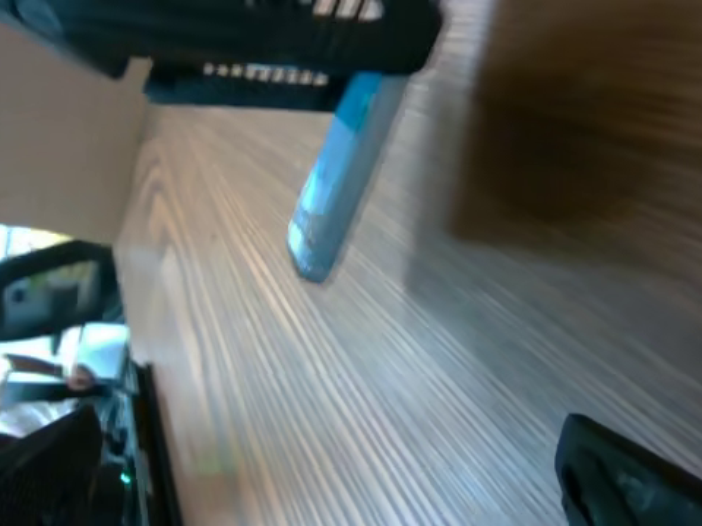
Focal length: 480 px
Q: in the end effector's frame, how should the end effector translate to align with the phone at (335, 176)?
Answer:
right: 0.1 centimetres / up: 4.1 centimetres
How far does the arm still need to advance before the fingertips are even with the phone at (335, 176)?
Answer:
4.4 centimetres
